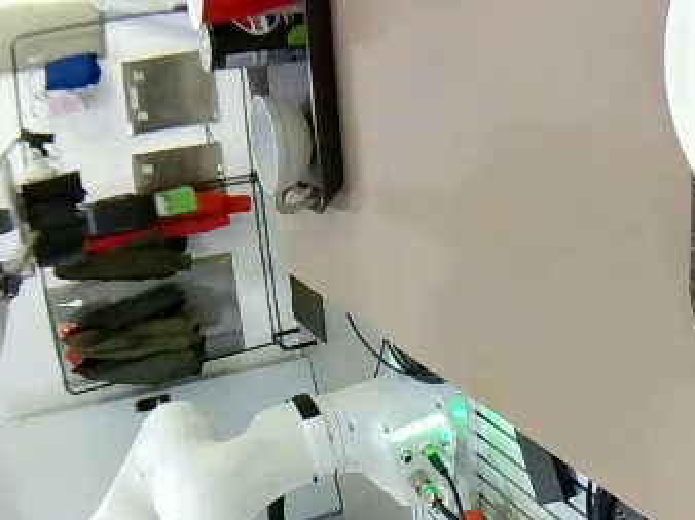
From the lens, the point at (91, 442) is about 3966mm away.
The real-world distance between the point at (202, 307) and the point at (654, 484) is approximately 3884mm.
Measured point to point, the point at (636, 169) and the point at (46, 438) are 4096mm apart.
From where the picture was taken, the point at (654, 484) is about 369mm away.
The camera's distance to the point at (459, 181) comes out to 534mm.
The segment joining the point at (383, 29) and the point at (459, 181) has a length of 172mm.
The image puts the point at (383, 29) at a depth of 619mm.
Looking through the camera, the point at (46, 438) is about 3869mm away.
